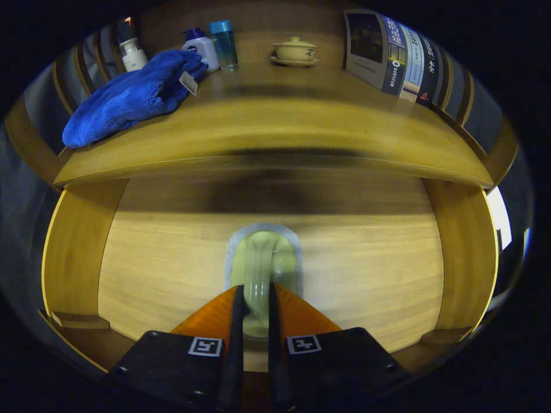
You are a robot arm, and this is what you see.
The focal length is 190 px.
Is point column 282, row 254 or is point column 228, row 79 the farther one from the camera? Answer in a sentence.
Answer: Ranking point column 282, row 254 and point column 228, row 79 by depth, the farther comes out as point column 228, row 79.
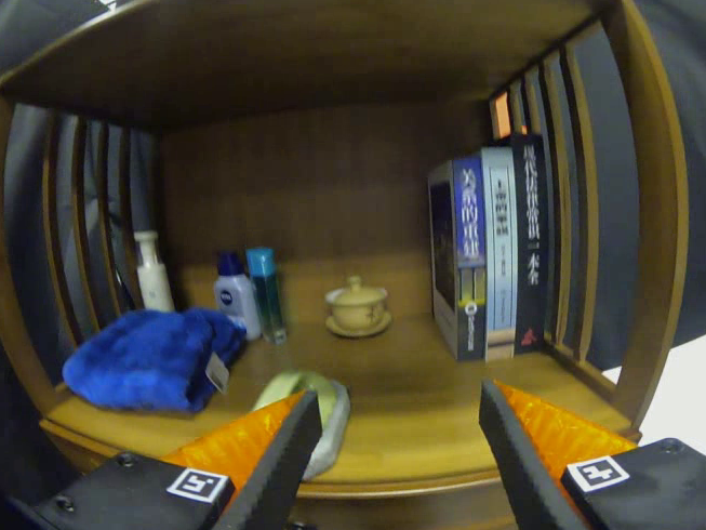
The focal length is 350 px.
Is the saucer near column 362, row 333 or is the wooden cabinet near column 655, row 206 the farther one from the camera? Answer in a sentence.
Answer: Ranking the saucer near column 362, row 333 and the wooden cabinet near column 655, row 206 by depth, the farther comes out as the saucer.
